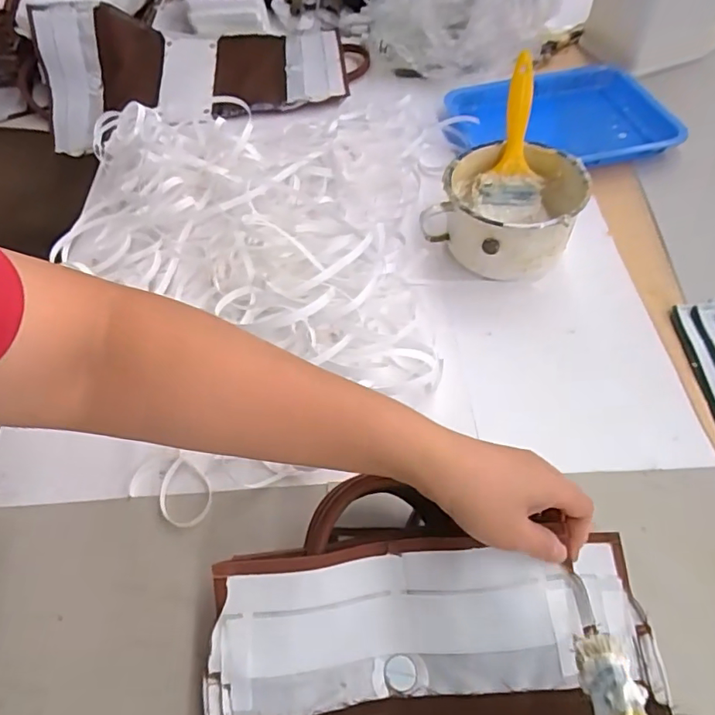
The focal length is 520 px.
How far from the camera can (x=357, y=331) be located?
1.539ft

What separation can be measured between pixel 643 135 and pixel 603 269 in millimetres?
282

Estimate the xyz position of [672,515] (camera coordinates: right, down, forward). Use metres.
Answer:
(0.259, 0.130, 0.428)

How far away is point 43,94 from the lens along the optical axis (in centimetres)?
95.5

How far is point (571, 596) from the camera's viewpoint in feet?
1.06

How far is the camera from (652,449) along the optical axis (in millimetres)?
473

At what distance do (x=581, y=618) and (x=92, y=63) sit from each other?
3.461 feet

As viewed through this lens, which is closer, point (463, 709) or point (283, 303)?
point (463, 709)

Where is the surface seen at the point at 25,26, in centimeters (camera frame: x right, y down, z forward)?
(-55.5, -55.2, 87.2)

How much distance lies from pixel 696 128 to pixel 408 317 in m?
0.65

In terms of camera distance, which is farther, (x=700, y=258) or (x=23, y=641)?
(x=700, y=258)

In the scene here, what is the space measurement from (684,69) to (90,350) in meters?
0.93

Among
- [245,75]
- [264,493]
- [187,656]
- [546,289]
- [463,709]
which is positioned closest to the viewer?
[463,709]

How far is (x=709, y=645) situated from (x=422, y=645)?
21.7cm

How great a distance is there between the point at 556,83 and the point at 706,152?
0.924ft

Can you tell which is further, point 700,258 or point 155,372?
point 700,258

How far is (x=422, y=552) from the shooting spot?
33.7 centimetres

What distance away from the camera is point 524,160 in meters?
0.59

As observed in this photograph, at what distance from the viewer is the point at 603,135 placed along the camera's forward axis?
72.8 cm

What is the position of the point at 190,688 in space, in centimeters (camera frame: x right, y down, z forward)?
(-12.1, 24.0, 37.9)

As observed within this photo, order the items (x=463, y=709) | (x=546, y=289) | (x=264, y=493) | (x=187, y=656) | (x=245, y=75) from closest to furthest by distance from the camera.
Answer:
(x=463, y=709)
(x=187, y=656)
(x=264, y=493)
(x=546, y=289)
(x=245, y=75)

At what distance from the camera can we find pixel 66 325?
246mm

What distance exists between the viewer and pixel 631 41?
0.81 m
